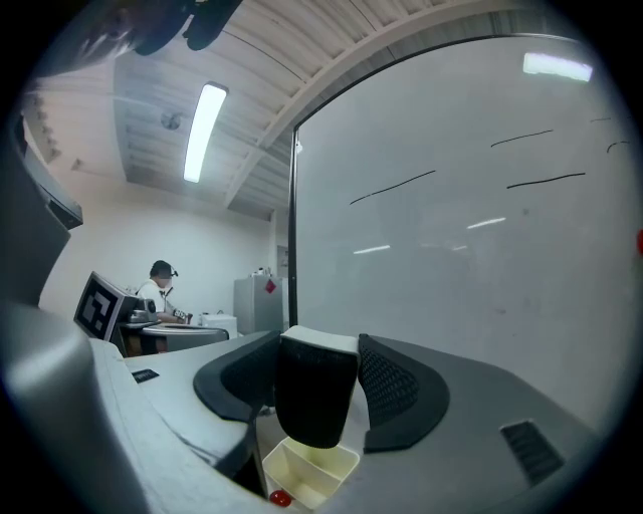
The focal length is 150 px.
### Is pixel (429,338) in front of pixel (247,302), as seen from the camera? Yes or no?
Yes

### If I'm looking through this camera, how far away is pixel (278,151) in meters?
1.77m

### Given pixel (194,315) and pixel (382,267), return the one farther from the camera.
Pixel (194,315)

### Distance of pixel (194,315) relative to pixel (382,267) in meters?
2.84m

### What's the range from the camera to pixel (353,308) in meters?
0.19m

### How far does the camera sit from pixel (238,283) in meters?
2.26m

